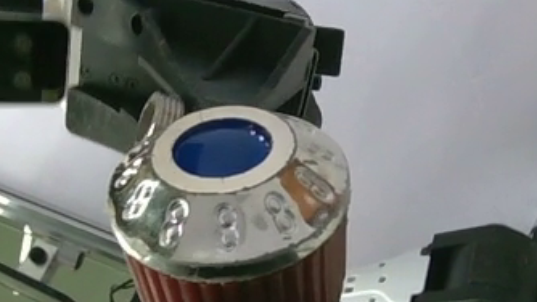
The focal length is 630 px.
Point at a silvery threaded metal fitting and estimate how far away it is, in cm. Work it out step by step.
Location: (227, 201)
Edge pixels: (116, 234), (344, 234)
Size in pixels = 344 - 116 = 228 px
Physical size ≈ 3.5 cm
Depth = focal length * physical size / size in pixels = 630 * 3.5 / 228 = 9.7 cm
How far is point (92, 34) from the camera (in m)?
0.26
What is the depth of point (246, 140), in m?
0.10
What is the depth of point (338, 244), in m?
0.10
